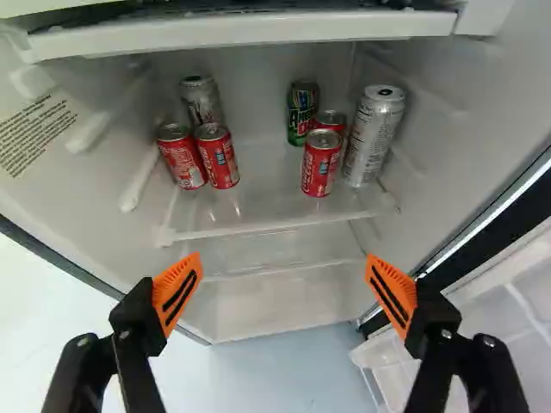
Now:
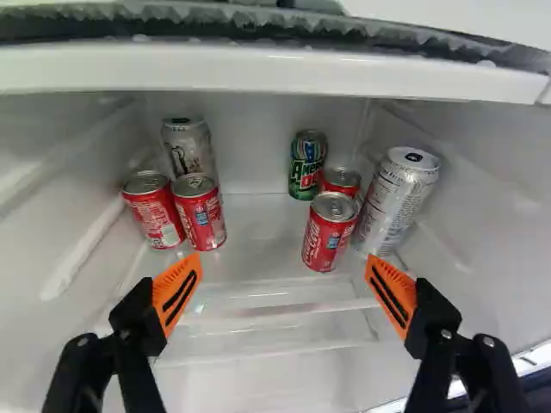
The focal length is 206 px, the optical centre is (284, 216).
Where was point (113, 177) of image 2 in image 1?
[148, 129]
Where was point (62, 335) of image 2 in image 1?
[137, 237]
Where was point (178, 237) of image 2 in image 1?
[202, 178]
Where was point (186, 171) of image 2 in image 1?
[202, 122]
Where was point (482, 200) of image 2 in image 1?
[433, 120]
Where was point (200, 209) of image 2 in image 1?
[218, 151]
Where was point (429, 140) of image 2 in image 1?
[398, 77]
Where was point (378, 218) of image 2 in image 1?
[359, 148]
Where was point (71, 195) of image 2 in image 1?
[126, 140]
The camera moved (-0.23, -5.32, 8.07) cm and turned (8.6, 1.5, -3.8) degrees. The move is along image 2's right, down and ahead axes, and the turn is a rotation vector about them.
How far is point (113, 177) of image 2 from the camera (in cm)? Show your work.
Match in image 1: (148, 129)
Lens distortion: small
With the camera's turn undone = (148, 129) rotated by (-8.6, -1.5, 3.8) degrees = (153, 154)
Shift in x = 153 - 113 = 40 px
Pixels from centre = 153 - 284 = -131 px
Depth = (focal length * move right - pixels from centre * move ahead) / shift = (206 * (-0.23) - (-131) * 8.07) / 40 = (-47.38 - (-1057.17)) / 40 = 1009.79 / 40 = 25.2 cm
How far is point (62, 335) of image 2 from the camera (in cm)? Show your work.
Match in image 1: (137, 237)
Lens distortion: too large to triangulate
Estimated depth ≈ 17.8 cm
